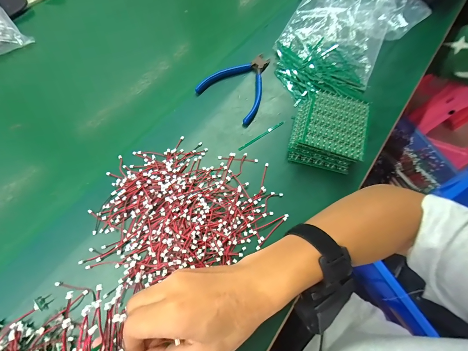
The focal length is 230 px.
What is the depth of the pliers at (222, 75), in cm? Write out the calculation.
Edge pixels: (196, 93), (269, 59)
Actual span across the view: about 13.7 cm
Span in the image = sqrt((269 - 196)^2 + (93 - 59)^2) = 81 px
Distance = focal length * actual span / span in the image = 230 * 13.7 / 81 = 38.9 cm
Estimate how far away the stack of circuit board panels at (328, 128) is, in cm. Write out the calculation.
Edge pixels: (339, 94), (322, 168)
Actual span across the view: about 10.9 cm
Span in the image = sqrt((339 - 322)^2 + (168 - 94)^2) = 76 px
Distance = focal length * actual span / span in the image = 230 * 10.9 / 76 = 33.0 cm
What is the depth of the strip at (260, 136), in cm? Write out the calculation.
Edge pixels: (238, 150), (283, 121)
Actual span across the view: about 8.2 cm
Span in the image = sqrt((283 - 238)^2 + (150 - 121)^2) = 54 px
Distance = focal length * actual span / span in the image = 230 * 8.2 / 54 = 34.9 cm
